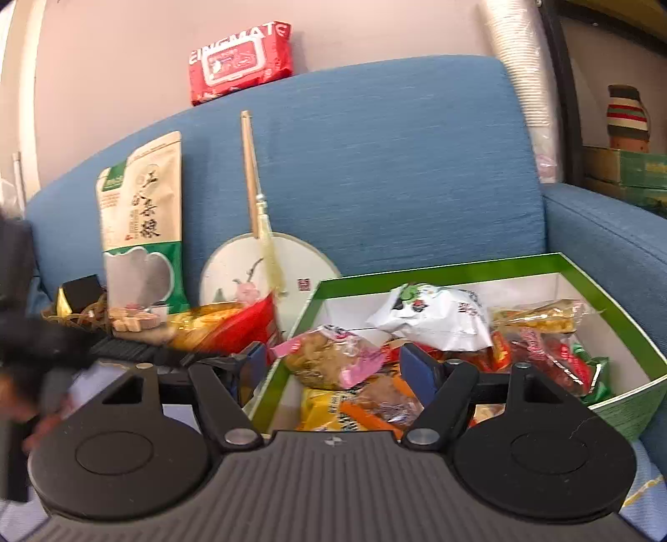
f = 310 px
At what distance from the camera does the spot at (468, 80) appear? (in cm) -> approx. 30.3 cm
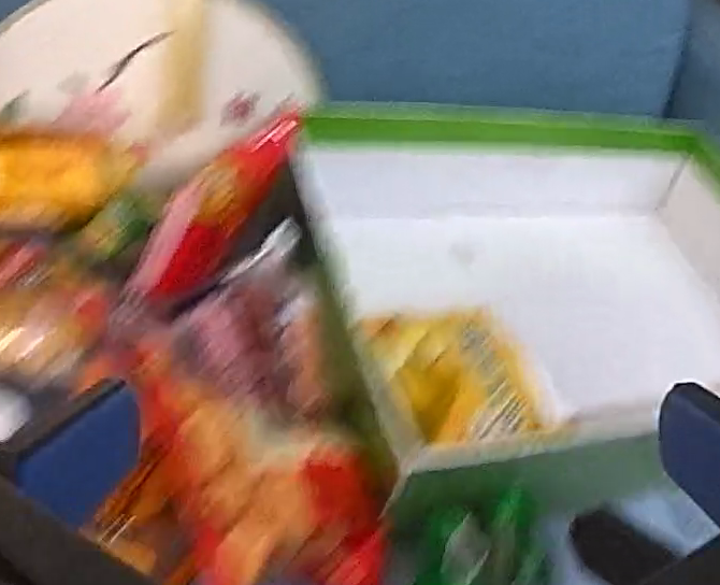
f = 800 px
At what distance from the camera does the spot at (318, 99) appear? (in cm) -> approx. 40.2 cm
